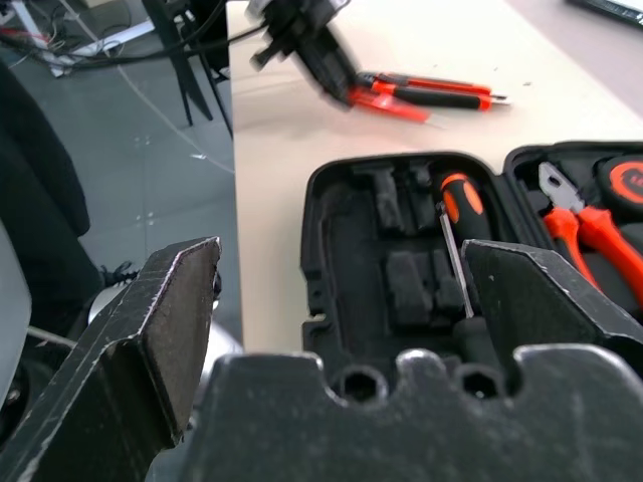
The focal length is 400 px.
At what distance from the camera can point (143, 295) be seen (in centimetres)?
6.6

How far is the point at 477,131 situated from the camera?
0.375 m

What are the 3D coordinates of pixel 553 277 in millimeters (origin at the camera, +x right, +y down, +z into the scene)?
(41, 7, 70)

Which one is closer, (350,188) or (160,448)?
(160,448)

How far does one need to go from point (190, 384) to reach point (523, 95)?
44.2 centimetres

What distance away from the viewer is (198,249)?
0.285 feet

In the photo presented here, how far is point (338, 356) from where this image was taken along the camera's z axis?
0.216m

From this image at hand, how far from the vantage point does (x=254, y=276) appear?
11.22 inches

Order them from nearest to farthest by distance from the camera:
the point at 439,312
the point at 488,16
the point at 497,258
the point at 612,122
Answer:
1. the point at 497,258
2. the point at 439,312
3. the point at 612,122
4. the point at 488,16

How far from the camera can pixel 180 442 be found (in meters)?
0.067

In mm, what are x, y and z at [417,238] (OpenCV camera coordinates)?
(71, 0, 286)

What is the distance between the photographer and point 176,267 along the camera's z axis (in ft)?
0.242

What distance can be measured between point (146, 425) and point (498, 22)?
2.005 ft

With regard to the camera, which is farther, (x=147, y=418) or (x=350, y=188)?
(x=350, y=188)

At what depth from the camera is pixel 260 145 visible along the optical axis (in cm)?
38.0

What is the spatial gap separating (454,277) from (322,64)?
23.5 cm

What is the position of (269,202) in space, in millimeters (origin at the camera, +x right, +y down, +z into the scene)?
(-40, -30, 332)

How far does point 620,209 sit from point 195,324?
0.302m

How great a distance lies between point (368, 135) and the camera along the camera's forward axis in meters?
0.380

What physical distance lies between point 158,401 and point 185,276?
0.023 metres

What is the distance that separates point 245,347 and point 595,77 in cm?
44.8

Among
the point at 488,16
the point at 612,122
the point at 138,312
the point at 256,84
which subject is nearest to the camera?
the point at 138,312
